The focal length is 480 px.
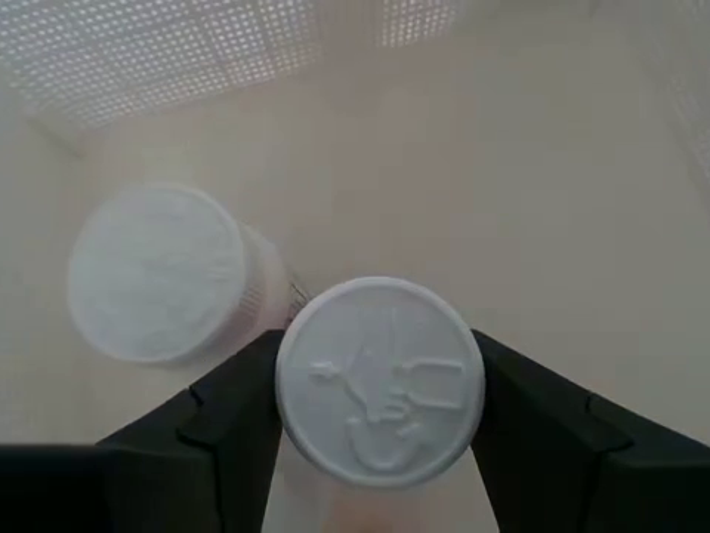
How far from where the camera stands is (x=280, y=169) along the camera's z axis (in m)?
0.212

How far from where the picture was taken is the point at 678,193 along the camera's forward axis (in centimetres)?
20.4

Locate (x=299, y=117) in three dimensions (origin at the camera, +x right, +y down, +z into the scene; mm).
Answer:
(-26, -68, 218)

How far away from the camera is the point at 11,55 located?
0.171 meters

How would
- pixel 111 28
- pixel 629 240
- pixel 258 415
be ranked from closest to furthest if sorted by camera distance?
1. pixel 258 415
2. pixel 111 28
3. pixel 629 240

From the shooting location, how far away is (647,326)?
19.1 cm

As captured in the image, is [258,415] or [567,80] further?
[567,80]

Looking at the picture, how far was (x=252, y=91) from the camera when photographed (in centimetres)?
22.2

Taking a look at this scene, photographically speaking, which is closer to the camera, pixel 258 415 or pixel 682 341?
pixel 258 415

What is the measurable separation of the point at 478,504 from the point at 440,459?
108mm

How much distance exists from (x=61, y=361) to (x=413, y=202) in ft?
0.539

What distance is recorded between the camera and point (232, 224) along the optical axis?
0.357 feet

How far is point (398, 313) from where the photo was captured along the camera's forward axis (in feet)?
0.304

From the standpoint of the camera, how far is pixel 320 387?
0.294 feet

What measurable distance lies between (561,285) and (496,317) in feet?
0.095

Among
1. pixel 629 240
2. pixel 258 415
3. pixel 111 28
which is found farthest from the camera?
pixel 629 240

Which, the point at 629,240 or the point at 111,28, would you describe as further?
the point at 629,240

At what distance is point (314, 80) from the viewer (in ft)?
0.729

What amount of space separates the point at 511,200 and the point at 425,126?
49 millimetres

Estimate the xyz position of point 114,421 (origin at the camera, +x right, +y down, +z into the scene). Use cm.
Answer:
(-9.9, 6.4, 18.8)

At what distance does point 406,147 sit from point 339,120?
33 millimetres

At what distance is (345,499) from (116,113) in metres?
0.194

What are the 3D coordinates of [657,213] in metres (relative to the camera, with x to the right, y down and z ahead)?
(0.120, -0.021, 0.202)
